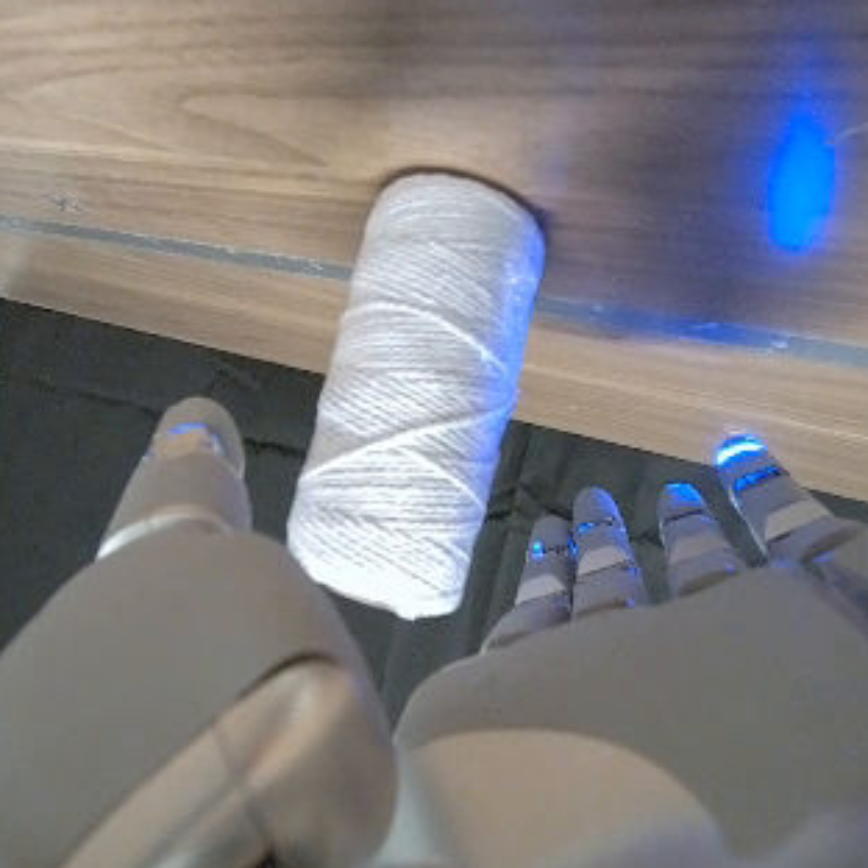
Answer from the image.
Teleop here, how wide is the spool at <413, 388> so I can set the jaws?
A. 8.6 centimetres
B. 15.7 centimetres
C. 4.7 centimetres
C.

